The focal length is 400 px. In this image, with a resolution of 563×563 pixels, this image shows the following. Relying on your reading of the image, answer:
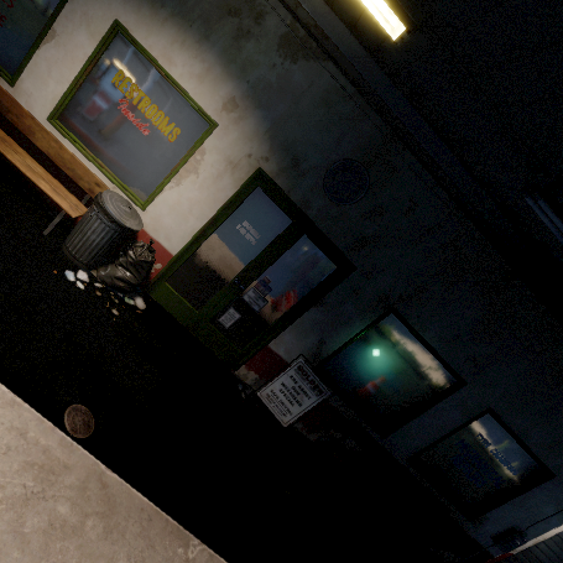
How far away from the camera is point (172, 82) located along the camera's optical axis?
4917mm

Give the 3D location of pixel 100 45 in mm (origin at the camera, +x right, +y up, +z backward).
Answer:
(-2267, 2953, -4773)

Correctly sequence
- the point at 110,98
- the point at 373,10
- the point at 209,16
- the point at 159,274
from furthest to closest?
the point at 159,274, the point at 110,98, the point at 209,16, the point at 373,10

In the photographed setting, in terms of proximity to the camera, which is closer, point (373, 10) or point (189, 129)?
point (373, 10)

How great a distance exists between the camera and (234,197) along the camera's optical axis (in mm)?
5398

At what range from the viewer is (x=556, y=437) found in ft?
21.6

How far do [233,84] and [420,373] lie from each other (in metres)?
4.92

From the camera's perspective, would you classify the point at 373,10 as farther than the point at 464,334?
No

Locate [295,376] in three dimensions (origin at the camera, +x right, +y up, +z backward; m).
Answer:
(0.17, -1.41, -5.91)

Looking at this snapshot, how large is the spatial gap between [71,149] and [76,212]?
945 millimetres

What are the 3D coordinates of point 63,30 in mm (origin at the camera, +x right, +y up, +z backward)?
(-2735, 3146, -4737)

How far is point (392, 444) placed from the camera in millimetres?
6699

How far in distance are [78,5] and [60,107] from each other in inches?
47.4

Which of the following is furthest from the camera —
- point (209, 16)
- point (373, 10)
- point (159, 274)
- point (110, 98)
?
point (159, 274)

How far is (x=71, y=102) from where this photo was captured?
5.05 metres

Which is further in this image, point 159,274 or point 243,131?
point 159,274

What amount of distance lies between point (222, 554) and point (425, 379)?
13.0 feet

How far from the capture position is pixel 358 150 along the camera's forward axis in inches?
205

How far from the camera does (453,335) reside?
605cm

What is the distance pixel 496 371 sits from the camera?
6.23m

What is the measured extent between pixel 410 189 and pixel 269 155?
189 cm

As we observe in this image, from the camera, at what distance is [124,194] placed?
539 cm

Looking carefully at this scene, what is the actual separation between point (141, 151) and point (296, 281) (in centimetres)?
283
